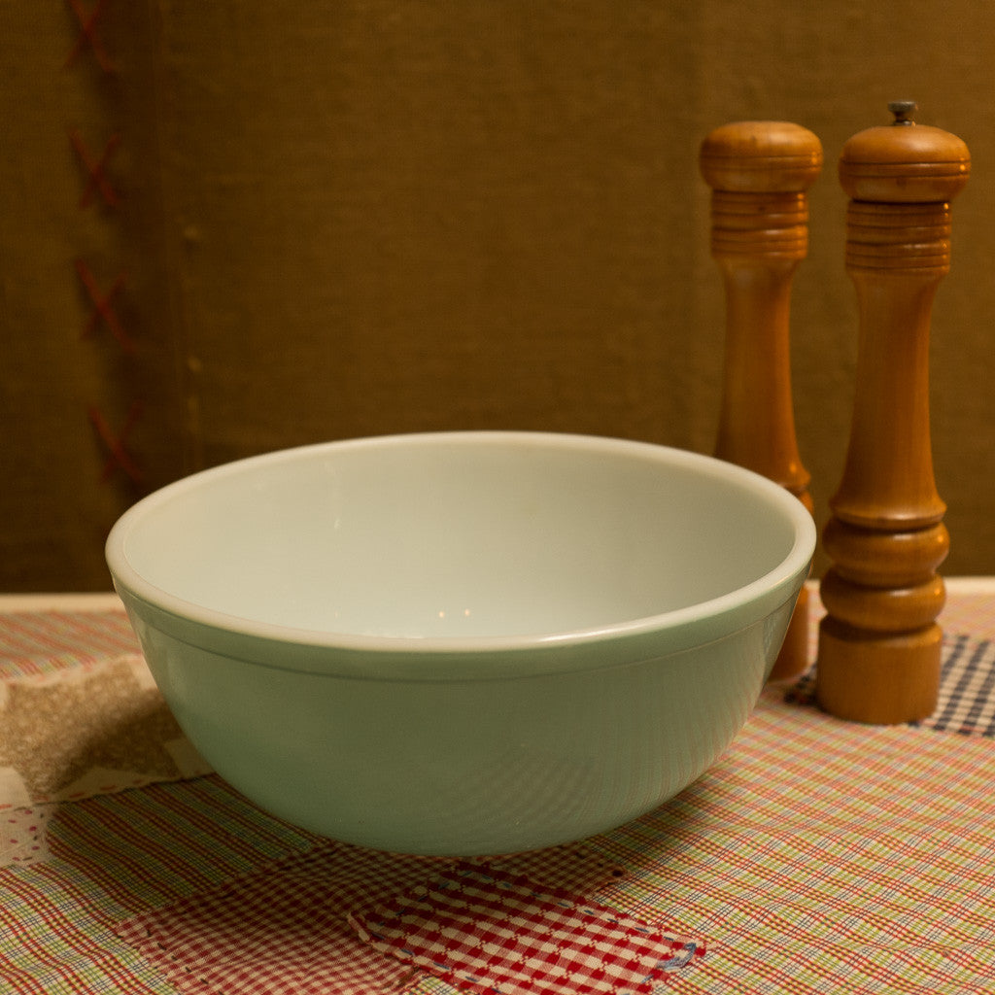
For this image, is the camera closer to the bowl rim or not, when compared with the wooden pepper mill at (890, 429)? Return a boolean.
True

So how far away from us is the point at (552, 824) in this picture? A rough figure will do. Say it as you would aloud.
Sixty-three centimetres.

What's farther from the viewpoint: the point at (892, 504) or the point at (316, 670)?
The point at (892, 504).

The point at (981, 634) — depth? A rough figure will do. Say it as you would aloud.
Ninety-one centimetres.

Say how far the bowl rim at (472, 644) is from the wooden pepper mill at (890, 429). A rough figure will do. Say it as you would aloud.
Twenty-eight centimetres.

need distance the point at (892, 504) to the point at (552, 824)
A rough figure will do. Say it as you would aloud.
Twenty-five centimetres.

